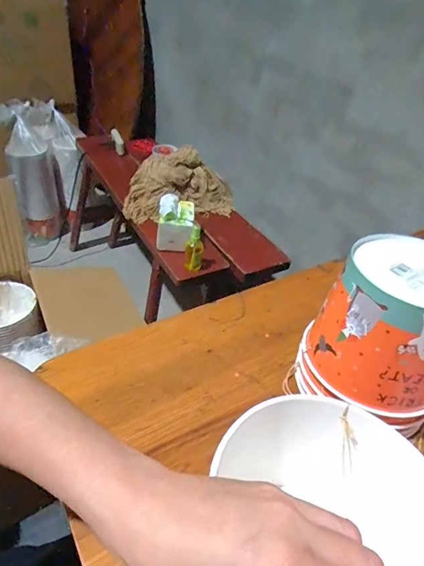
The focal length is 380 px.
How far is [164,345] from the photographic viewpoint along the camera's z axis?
20.02 inches

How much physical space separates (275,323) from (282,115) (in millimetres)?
837

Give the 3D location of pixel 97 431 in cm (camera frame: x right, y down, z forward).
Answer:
(-7.2, 9.4, 23.9)

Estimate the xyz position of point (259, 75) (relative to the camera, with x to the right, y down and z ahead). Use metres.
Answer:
(0.154, -0.671, 1.225)

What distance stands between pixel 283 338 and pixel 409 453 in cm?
25.4

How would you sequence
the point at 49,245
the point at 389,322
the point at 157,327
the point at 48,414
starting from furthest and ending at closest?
the point at 49,245 → the point at 157,327 → the point at 389,322 → the point at 48,414

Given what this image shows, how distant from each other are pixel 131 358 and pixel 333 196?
2.776 ft

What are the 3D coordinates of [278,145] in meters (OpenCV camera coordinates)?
(0.213, -0.436, 1.205)

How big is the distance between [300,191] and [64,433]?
3.592 ft

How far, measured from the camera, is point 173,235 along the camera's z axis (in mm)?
1012

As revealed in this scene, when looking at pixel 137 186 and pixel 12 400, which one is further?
pixel 137 186

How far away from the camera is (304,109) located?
1.106 meters

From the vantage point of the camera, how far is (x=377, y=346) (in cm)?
36.4

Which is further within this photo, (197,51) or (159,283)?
(197,51)

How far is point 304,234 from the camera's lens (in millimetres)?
1230

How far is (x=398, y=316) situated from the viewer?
1.127 ft

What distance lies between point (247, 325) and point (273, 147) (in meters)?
0.846

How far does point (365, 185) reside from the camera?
101.2 cm

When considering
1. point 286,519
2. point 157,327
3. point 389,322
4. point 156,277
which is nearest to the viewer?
point 286,519

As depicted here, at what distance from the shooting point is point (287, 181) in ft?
3.979

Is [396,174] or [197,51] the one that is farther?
[197,51]

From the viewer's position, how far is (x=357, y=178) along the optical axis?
1.019 meters

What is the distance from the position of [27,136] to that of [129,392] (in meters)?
1.388
